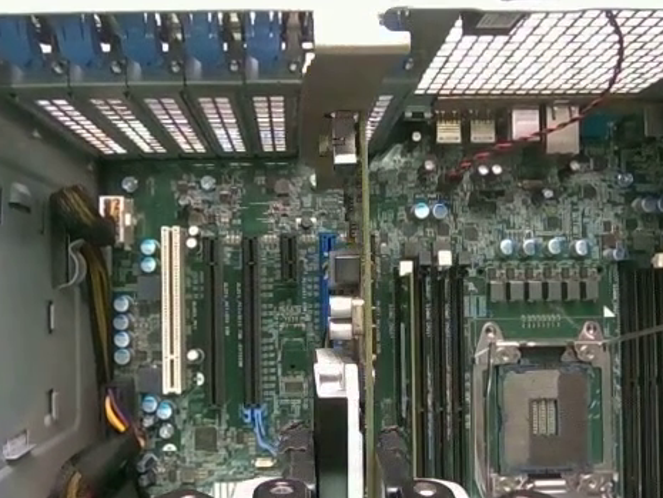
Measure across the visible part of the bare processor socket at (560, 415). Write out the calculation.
True size ~ 7.9 cm
Edge pixels: (471, 415), (615, 415)
Apparent size = 615 - 471 = 144 px
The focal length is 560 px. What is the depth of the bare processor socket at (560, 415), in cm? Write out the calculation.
Depth = focal length * true size / apparent size = 560 * 7.9 / 144 = 30.7 cm
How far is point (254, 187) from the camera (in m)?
0.301
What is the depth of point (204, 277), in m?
0.296
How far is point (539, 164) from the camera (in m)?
0.304
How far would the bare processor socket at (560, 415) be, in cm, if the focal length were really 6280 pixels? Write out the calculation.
Depth = focal length * true size / apparent size = 6280 * 7.9 / 144 = 344.5 cm
